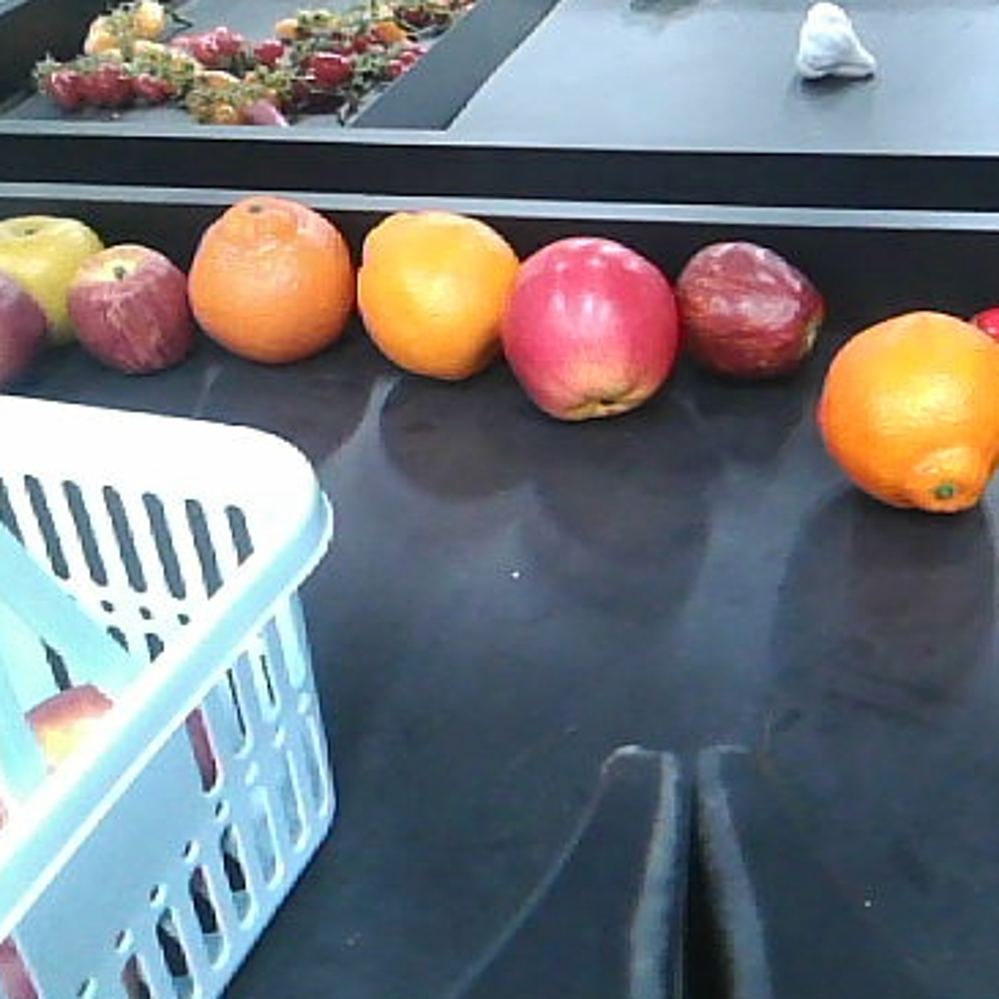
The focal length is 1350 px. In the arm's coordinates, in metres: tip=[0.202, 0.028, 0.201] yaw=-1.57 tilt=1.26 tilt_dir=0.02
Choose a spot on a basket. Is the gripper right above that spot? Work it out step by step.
Basket: at (118, 719)
Going straight down, the gripper lands: below the picture
Gap right in the picture ≈ -0.150 m
Gap up in the picture ≈ 0.160 m
Picture right, in the arm's axes = (cos(yaw), sin(yaw)) = (cos(-1.57), sin(-1.57)) = (0.001, -1.000)
Picture up, in the arm's axes = (-sin(yaw), cos(yaw)) = (1.000, 0.001)
Move = gap right × picture right + gap up × picture up = -0.150 × (0.001, -1.000) + 0.160 × (1.000, 0.001) = (0.160, 0.150) m
New position = tip + move = (0.202, 0.028) + (0.160, 0.150) = (0.362, 0.178) m
Distance to move = √(0.160² + 0.150²) = 0.219 m
Lined up (within 0.02 m)? 0.219 ≥ 0.02, so no
